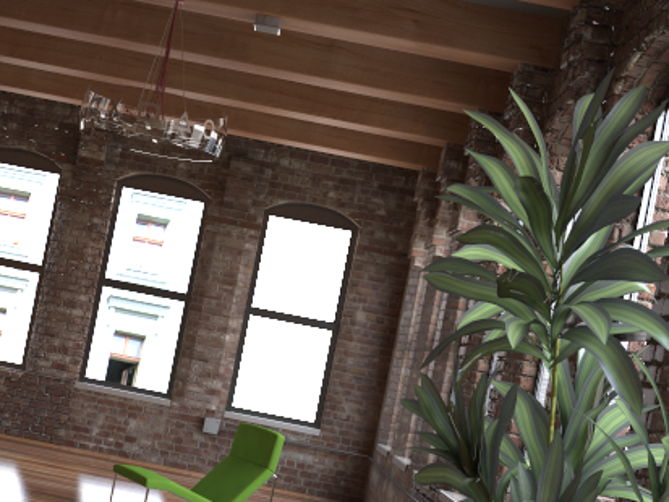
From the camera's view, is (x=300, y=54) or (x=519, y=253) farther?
(x=300, y=54)

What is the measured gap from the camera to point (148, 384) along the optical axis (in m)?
14.1

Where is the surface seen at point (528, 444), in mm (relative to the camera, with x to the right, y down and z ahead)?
(492, 493, 3683)

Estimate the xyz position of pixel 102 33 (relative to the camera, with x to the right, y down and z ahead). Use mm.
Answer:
(-1497, -1407, 9252)

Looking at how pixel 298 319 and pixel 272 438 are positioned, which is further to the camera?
pixel 298 319

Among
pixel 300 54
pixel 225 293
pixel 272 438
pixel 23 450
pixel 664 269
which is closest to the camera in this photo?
pixel 664 269

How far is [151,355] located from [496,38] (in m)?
7.08

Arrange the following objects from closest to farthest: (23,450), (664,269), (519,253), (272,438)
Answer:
(519,253), (664,269), (272,438), (23,450)

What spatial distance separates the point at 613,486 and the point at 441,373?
273 inches

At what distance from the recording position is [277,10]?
25.7ft

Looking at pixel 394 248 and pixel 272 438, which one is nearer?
pixel 272 438

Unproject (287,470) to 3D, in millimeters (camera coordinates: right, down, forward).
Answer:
(-458, 2142, 13931)

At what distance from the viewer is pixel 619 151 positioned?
10.9ft

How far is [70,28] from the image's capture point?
9.24 m

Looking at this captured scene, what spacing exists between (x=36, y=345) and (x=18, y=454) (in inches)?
62.1

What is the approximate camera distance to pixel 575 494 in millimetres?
3237

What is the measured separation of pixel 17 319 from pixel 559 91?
7887 mm

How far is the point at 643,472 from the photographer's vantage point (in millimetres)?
4839

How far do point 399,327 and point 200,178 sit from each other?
2.42m

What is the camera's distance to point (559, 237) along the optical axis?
3316 mm

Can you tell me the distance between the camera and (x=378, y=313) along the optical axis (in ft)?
46.2

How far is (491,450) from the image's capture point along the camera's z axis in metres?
3.55

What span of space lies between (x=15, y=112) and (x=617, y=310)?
11.4 m
